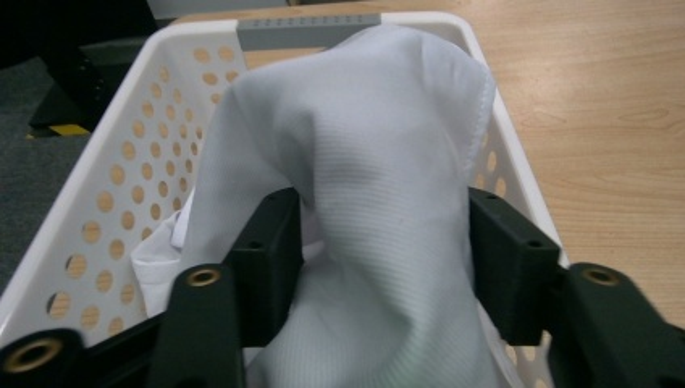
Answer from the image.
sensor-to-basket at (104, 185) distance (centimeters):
14.3
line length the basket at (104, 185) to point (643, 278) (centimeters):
25.9
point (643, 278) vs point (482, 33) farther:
point (482, 33)
